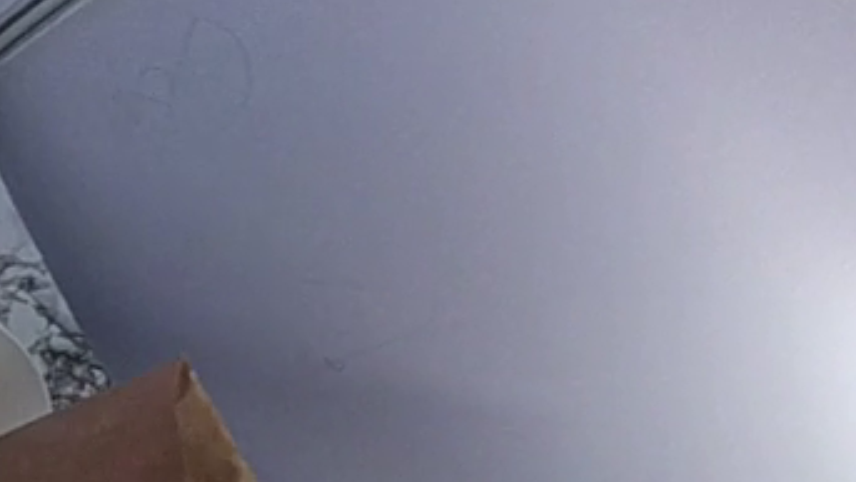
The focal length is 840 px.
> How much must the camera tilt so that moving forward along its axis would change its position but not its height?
7 deg
